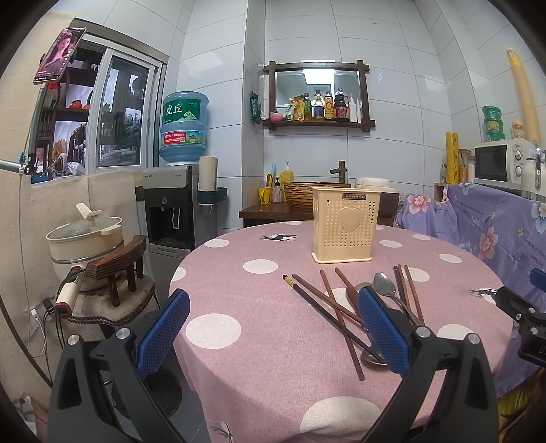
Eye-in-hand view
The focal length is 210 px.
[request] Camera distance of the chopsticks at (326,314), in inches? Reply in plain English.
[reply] Roughly 10.0 inches.
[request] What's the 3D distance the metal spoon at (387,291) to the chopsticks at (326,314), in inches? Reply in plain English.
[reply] Just about 4.8 inches.
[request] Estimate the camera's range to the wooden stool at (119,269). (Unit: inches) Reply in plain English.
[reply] The camera is 15.4 inches from the wooden stool at (119,269).
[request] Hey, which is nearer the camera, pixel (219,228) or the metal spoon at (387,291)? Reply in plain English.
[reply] the metal spoon at (387,291)
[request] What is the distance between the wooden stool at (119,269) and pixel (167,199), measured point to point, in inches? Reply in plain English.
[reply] I get 24.1 inches.
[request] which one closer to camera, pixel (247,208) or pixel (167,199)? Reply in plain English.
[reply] Pixel (167,199) is the nearer one.
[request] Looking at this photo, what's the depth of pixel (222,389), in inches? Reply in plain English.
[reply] I'd estimate 6.0 inches.
